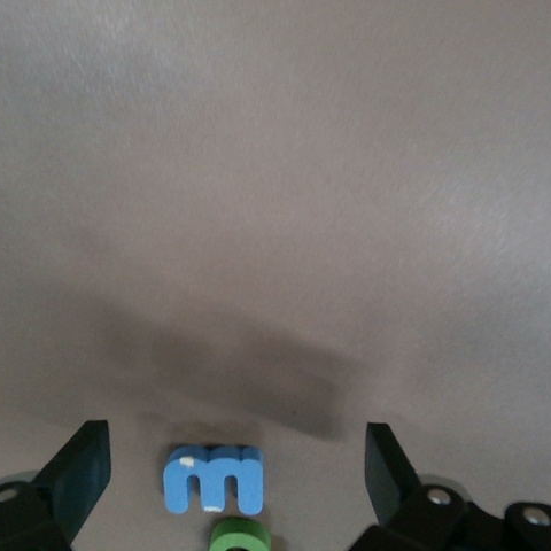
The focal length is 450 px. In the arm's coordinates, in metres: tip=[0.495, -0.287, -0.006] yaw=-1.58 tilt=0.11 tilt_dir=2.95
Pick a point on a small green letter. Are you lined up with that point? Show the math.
Small green letter: pixel (247, 534)
Going straight down, the gripper lands at: (237, 448)
Offset right in the picture ~ 0.003 m
Offset up in the picture ~ -0.033 m
Picture right, in the arm's axes = (cos(yaw), sin(yaw)) = (cos(-1.58), sin(-1.58)) = (-0.009, -1.000)
Picture up, in the arm's axes = (-sin(yaw), cos(yaw)) = (1.000, -0.009)
Move = offset right * picture right + offset up * picture up = 0.003 * (-0.009, -1.000) + (-0.033) * (1.000, -0.009) = (-0.033, -0.003) m
Target = tip + move = (0.495, -0.287) + (-0.033, -0.003) = (0.462, -0.290) m
Distance to move = sqrt((-0.033)**2 + (-0.003)**2) = 0.033 m
Lined up (within 0.02 m)? 0.033 >= 0.02, so no
